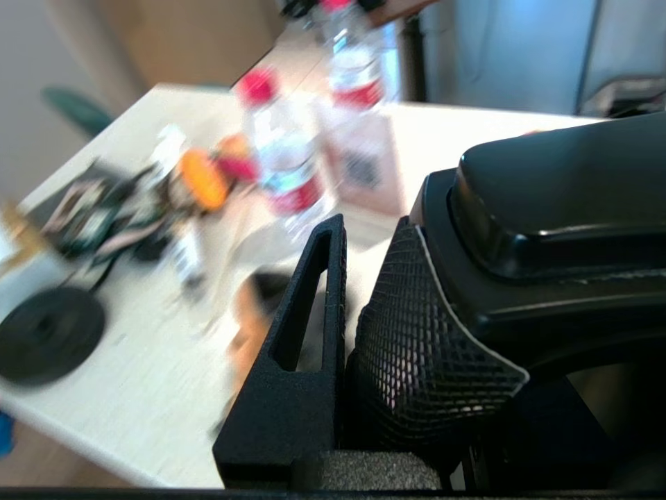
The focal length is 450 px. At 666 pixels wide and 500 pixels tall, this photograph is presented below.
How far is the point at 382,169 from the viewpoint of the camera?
49.7 centimetres

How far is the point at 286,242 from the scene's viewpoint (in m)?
0.582

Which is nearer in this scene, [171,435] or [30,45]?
[171,435]

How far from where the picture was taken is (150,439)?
0.439 meters

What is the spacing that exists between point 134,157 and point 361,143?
1.651 ft

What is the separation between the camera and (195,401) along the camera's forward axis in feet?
1.500

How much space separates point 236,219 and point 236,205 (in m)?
0.027

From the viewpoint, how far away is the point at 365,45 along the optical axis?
592 millimetres

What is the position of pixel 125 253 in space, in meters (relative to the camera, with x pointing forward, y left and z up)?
(0.635, 0.284, -0.006)

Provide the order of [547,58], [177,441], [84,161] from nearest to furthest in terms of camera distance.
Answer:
1. [177,441]
2. [84,161]
3. [547,58]

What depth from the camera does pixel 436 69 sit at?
5.596 ft

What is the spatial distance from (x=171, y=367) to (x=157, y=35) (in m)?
2.171

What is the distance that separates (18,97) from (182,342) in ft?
5.576

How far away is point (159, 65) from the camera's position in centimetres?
226.6

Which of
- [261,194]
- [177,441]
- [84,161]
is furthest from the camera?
[84,161]

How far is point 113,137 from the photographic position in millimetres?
883

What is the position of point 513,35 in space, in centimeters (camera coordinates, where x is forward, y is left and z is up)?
(149.6, -61.0, 72.3)

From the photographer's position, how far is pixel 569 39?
56.51 inches

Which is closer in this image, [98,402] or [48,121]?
[98,402]

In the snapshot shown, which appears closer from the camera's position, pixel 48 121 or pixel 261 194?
pixel 261 194

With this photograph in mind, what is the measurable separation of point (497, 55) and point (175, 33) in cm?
158.8

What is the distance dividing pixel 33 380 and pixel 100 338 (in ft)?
0.250

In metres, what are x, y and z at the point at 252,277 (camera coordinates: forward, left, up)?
(0.447, 0.077, -0.027)
